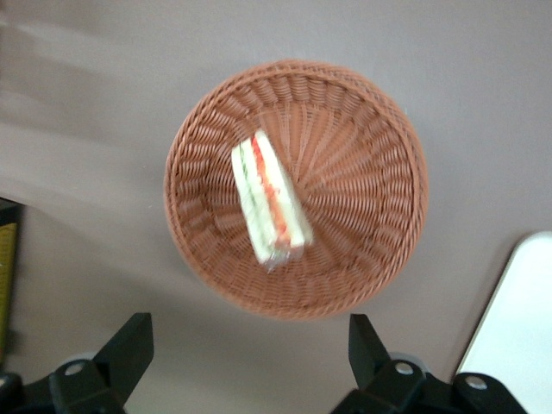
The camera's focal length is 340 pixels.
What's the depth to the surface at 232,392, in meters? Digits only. 0.502
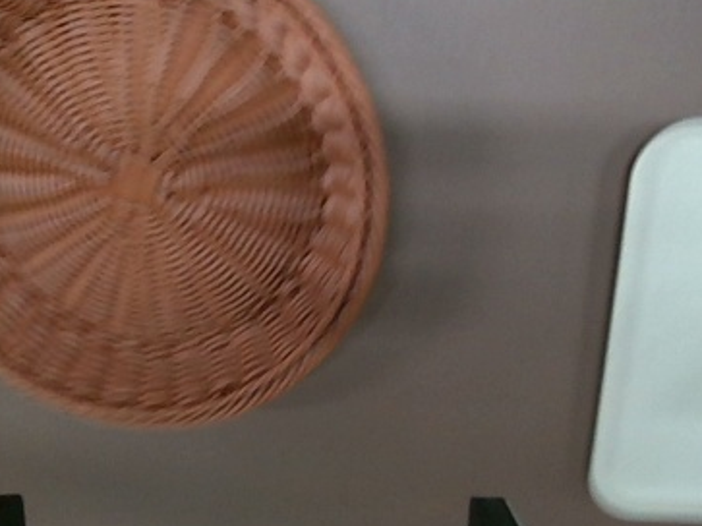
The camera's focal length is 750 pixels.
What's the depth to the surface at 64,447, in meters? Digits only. 0.529
